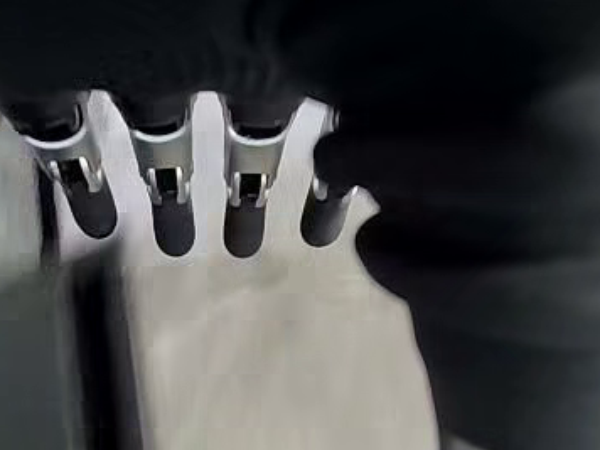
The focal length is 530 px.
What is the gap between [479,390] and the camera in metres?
0.075

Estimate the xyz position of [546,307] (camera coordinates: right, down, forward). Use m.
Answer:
(0.029, 0.010, 0.066)

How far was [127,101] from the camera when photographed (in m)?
0.113

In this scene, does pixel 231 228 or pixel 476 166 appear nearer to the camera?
pixel 476 166

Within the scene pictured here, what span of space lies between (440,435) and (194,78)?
6.9 centimetres

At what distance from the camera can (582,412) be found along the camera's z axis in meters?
0.070

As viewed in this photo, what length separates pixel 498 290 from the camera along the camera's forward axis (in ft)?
0.222

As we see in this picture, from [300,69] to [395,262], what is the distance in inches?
1.09

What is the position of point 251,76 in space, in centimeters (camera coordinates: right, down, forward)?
(-0.7, -2.1, 8.0)

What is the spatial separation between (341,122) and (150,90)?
3.4cm

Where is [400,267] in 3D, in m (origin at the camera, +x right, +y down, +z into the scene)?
(0.013, 0.006, 0.074)

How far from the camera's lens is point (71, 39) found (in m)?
0.077

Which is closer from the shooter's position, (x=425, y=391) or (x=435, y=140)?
(x=435, y=140)

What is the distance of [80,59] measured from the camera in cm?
8.0

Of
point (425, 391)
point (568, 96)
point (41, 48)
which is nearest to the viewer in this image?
point (568, 96)

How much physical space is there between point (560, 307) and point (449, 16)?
0.114ft

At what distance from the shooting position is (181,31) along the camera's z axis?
0.240 ft

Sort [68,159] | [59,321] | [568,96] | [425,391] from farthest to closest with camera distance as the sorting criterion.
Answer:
[59,321] > [425,391] > [68,159] > [568,96]

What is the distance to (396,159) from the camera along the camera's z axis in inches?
2.60

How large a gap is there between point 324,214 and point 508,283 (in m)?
0.094

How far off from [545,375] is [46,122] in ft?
0.351

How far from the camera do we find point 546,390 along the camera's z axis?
71mm

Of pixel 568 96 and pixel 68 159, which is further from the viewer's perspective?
pixel 68 159
